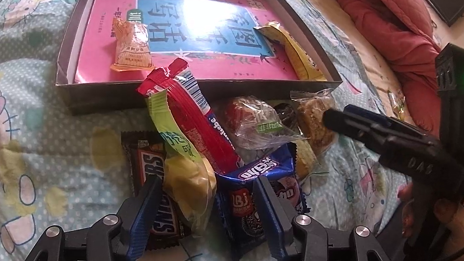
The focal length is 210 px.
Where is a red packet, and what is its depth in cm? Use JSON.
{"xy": [187, 110], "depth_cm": 12.9}
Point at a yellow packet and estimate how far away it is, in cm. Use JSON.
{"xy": [294, 53], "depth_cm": 23.0}
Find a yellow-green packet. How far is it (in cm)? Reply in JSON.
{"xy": [189, 181], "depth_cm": 10.9}
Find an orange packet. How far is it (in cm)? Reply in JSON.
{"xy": [131, 50], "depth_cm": 15.5}
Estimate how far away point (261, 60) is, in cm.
23.1
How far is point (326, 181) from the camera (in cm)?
18.4
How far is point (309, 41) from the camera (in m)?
0.26
